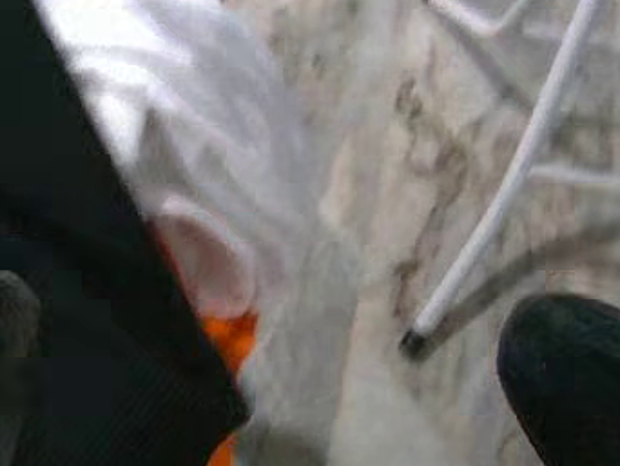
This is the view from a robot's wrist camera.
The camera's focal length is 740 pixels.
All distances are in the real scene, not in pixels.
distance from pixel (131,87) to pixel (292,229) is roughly 10.6 cm
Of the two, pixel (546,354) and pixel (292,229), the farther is pixel (292,229).
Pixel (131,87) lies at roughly 25.7 cm from the camera.
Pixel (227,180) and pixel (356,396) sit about 63.6 cm from each other.
